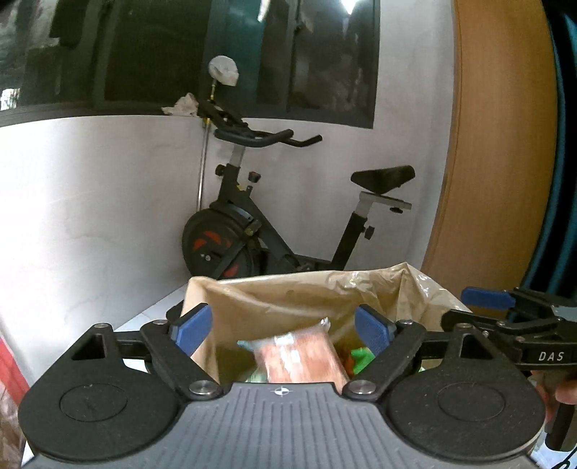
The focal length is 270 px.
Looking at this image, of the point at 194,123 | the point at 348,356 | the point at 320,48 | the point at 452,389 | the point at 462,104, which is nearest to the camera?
the point at 452,389

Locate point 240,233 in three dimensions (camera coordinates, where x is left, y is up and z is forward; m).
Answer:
(0.223, 0.038, 1.354)

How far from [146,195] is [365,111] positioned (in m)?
1.24

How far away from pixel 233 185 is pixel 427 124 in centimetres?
102.1

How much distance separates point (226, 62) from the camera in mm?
1503

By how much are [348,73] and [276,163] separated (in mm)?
671

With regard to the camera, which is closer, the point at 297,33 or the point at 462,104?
the point at 462,104

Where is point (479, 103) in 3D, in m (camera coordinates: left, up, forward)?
(-0.487, 0.342, 0.471)

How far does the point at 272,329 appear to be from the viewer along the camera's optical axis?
0.34 m

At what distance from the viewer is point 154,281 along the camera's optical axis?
1.43m

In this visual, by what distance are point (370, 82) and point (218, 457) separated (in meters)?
1.50

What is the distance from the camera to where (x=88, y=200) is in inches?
37.65

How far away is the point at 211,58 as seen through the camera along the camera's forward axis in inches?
61.23

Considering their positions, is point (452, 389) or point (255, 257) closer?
point (452, 389)

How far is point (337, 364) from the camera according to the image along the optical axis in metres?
0.24

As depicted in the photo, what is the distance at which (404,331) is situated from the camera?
91 mm

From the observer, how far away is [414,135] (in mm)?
1129
